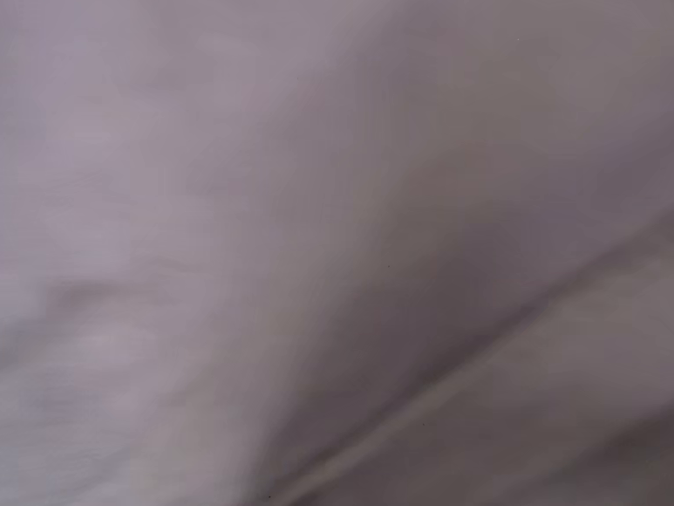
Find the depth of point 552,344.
10.8 cm
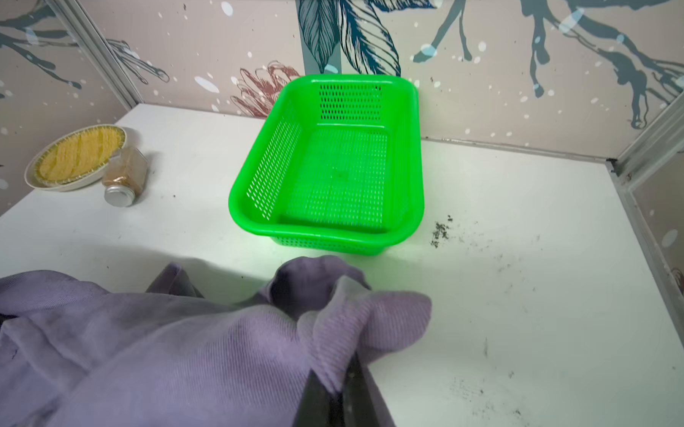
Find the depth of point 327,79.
53.4 cm
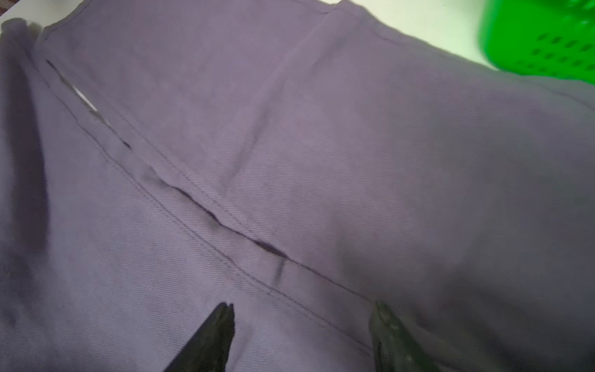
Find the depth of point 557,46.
13.8 cm
